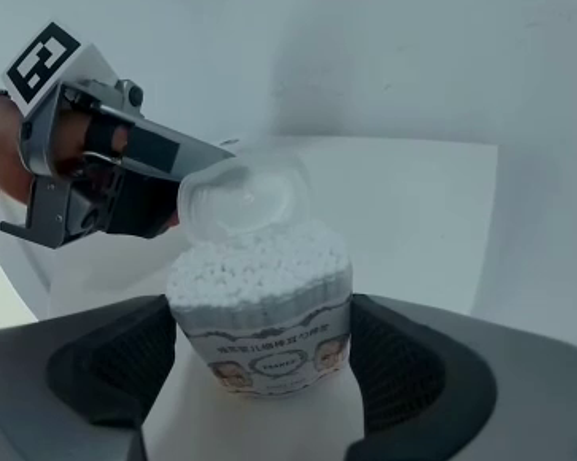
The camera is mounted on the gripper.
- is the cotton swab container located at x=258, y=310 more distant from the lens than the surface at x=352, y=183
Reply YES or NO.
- NO
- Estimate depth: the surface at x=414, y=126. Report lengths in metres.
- 0.477 metres
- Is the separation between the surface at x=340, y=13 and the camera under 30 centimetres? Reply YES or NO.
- NO
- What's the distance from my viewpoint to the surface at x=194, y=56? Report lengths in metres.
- 0.782 metres
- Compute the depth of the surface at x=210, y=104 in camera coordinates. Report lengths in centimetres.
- 90.3 centimetres
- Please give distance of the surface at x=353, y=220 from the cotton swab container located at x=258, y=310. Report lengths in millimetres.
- 202 millimetres
